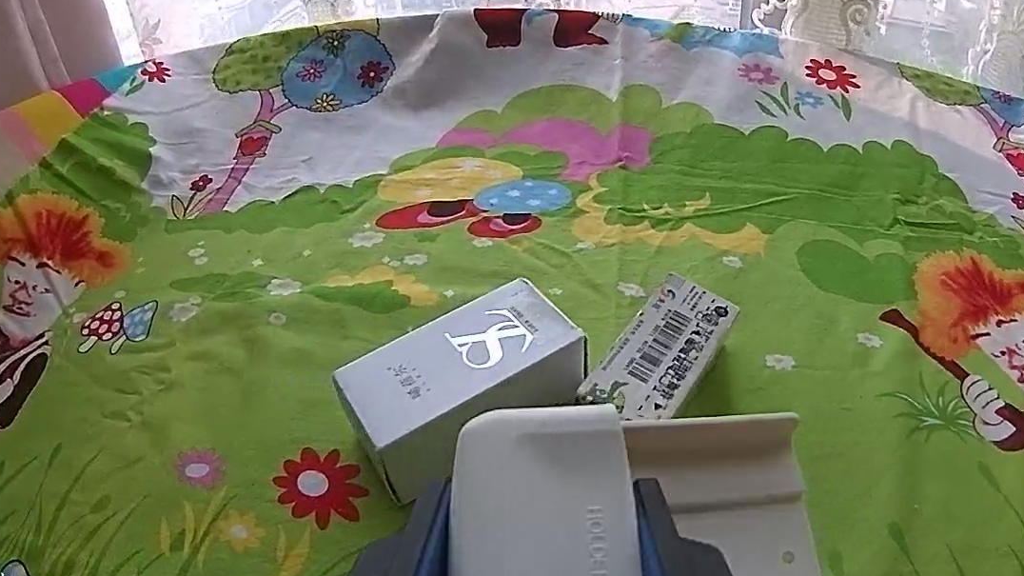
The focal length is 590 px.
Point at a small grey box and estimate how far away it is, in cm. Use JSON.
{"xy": [504, 350], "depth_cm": 20.1}
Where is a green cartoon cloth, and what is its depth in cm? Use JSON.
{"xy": [266, 208], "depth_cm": 35.0}
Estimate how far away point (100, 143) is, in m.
0.35
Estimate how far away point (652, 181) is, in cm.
34.0
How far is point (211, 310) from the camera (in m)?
0.28
